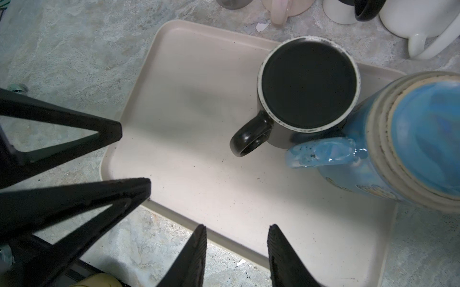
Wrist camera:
If someone at the camera is told to take the rightmost of the two, which do they pick, the blue glazed mug at (395, 157) or the matte dark mug at (309, 79)?
the blue glazed mug
After mirroring the image top-to-bottom, is the matte dark mug at (309, 79) on the left or right side?
right
If the photo were rotated a quarter turn counterclockwise, would the blue glazed mug at (395, 157) end up nearer the bottom or top?
top
